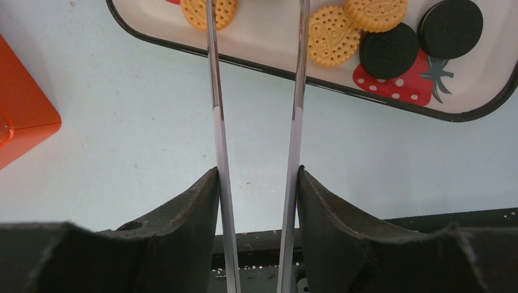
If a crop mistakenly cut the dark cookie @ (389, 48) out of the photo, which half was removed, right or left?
Right.
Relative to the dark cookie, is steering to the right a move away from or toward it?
Toward.
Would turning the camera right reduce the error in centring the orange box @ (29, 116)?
No.
